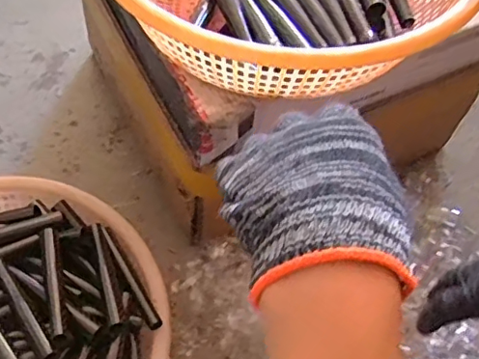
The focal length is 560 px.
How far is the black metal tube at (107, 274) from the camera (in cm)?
65.5
